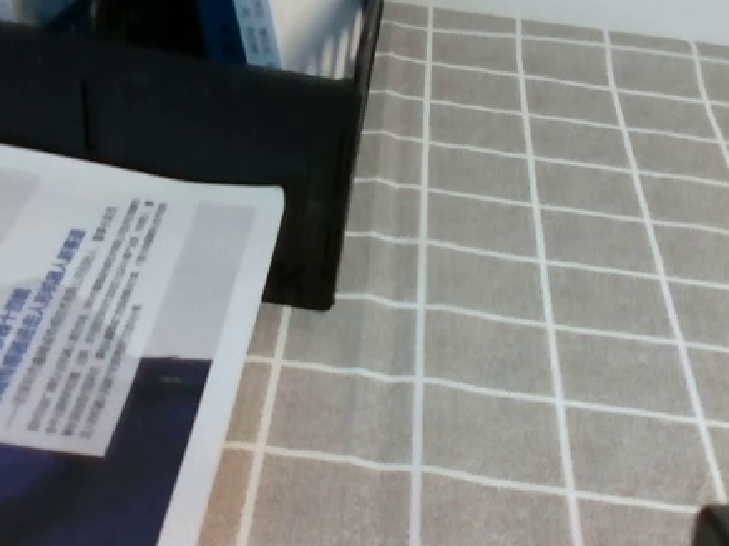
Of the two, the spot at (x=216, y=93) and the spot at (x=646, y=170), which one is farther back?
The spot at (x=646, y=170)
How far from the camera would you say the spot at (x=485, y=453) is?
32.3 centimeters
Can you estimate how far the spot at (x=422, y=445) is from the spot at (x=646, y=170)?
21.4 centimeters
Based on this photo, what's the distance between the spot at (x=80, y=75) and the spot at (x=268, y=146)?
6.0 centimeters
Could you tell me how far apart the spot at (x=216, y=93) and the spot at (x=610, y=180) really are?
21.7 centimeters
